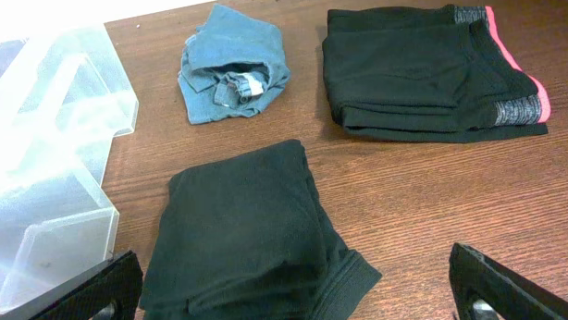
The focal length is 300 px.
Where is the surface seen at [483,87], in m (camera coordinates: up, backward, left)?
(0.066, -0.271, -0.182)

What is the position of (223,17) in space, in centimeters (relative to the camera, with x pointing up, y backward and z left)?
(17.3, -35.9, 7.3)

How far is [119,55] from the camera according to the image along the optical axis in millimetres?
439

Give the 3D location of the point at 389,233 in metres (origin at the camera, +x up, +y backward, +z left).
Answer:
(-0.055, -0.225, -0.079)

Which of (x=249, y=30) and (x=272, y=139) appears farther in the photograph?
(x=249, y=30)

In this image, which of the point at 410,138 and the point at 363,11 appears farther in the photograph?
the point at 363,11

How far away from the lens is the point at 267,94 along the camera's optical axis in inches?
12.58

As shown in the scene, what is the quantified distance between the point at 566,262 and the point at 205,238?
0.787 feet

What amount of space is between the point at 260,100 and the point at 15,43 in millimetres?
499

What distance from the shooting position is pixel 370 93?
0.273m

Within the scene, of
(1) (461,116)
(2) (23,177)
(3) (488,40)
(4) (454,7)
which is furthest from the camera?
(4) (454,7)

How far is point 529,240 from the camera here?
211mm

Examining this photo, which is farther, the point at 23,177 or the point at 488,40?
the point at 488,40

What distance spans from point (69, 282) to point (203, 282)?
11.9 centimetres

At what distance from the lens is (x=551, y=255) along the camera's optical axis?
0.666 feet

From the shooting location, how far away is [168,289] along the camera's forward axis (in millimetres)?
180

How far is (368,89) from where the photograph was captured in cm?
28.2

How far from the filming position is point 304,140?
29.4cm

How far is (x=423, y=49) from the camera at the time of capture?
1.054 feet

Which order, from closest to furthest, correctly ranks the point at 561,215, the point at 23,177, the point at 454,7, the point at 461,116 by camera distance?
the point at 23,177 < the point at 561,215 < the point at 461,116 < the point at 454,7

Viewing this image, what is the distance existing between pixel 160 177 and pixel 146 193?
0.020 meters

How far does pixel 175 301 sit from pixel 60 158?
0.406ft

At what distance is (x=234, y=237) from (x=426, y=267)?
133 mm
